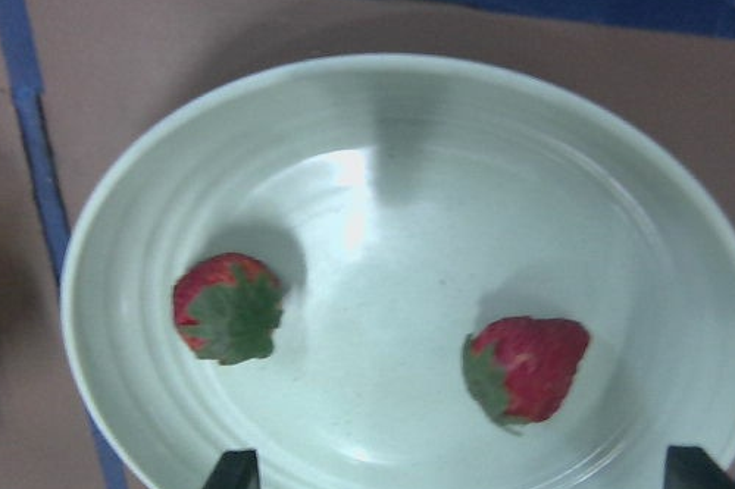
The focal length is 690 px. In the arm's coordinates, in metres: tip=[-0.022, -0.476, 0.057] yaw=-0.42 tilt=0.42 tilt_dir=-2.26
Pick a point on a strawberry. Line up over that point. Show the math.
Strawberry: at (519, 363)
Where the gripper would land: (474, 319)
Error right in the image ≈ 0.013 m
Error up in the image ≈ -0.003 m
Image right, in the arm's axes = (cos(yaw), sin(yaw)) = (cos(-0.42), sin(-0.42)) = (0.913, -0.408)
Image up, in the arm's axes = (-sin(yaw), cos(yaw)) = (0.408, 0.913)
Move = error right · image right + error up · image up = 0.013 · (0.913, -0.408) + (-0.003) · (0.408, 0.913) = (0.011, -0.008) m
Target = tip + move = (-0.022, -0.476) + (0.011, -0.008) = (-0.011, -0.484) m
Length of the move = √(0.011² + (-0.008)²) = 0.014 m
Lined up before moving (within 0.02 m)? 0.014 < 0.02, so yes
